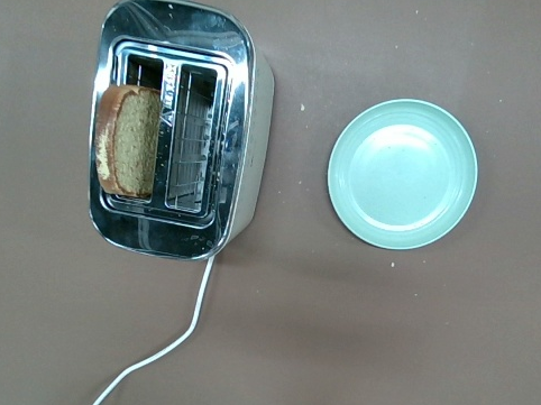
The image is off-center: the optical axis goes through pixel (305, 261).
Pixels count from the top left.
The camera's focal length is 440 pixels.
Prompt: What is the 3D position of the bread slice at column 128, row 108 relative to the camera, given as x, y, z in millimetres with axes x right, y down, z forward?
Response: (-162, -140, 395)

